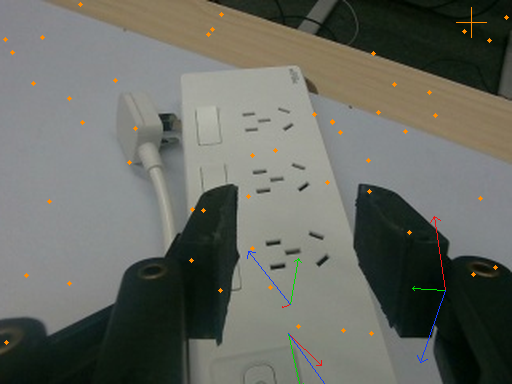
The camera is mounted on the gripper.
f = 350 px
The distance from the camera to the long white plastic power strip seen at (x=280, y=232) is 18.4 centimetres.
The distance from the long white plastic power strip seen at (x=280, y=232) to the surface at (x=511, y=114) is 25.9 centimetres.
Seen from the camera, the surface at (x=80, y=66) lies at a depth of 27.6 centimetres.
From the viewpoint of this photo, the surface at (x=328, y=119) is 25.6 centimetres away.
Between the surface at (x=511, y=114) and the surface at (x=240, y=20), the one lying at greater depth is the surface at (x=240, y=20).
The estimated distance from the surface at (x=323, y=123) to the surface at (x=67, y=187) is 17.7 centimetres.
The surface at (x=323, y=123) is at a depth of 25.4 centimetres.
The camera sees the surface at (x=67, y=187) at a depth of 22.1 centimetres.
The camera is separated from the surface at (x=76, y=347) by 6.4 centimetres.
